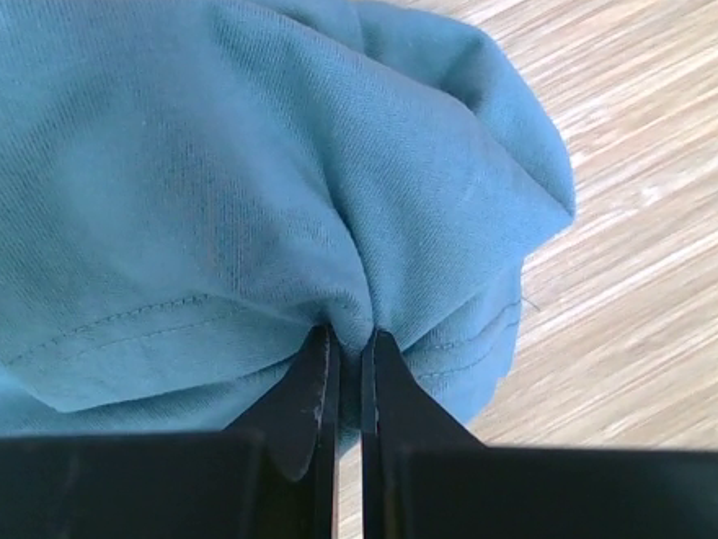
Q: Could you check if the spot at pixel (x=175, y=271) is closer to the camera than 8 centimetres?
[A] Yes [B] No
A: B
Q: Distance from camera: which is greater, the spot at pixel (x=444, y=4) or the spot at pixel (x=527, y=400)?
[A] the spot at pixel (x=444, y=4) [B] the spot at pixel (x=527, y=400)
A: B
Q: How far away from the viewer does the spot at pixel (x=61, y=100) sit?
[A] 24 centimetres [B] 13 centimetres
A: B
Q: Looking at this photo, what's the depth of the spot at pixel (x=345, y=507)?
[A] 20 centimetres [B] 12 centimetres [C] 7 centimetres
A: A
